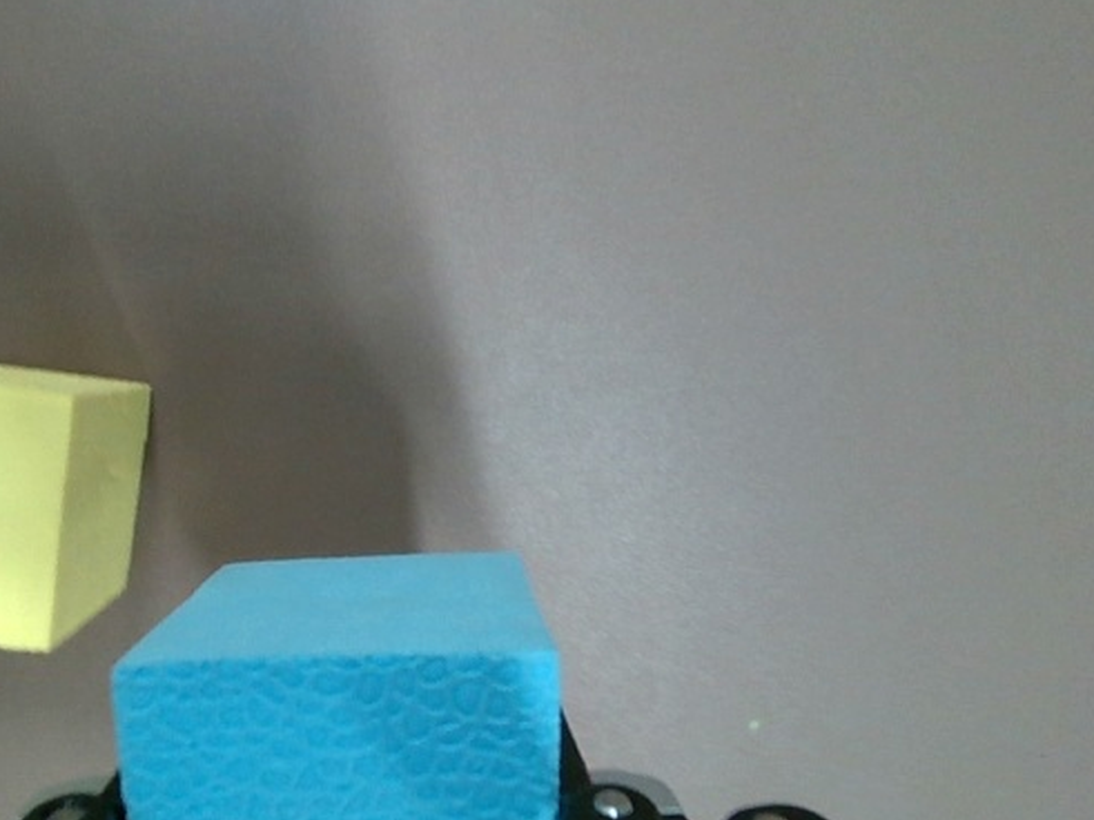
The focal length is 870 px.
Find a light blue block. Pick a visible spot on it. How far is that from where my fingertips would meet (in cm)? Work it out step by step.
Where the fingertips would meet: pixel (365, 718), depth ≈ 16.4 cm
Light blue block: pixel (339, 725), depth ≈ 11.0 cm
Forward = object depth − fingertip depth = 11.0 − 16.4 = -5.4 cm
Right of the fingertips ≈ 0.0 cm
Down from the fingertips ≈ -1.9 cm
Total distance = √(forward² + right² + down²) = √((-5.4)² + 0.0² + (-1.9)²) = 5.7 cm
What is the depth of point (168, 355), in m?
0.25
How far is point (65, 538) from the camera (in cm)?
20.3
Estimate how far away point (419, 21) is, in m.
0.25
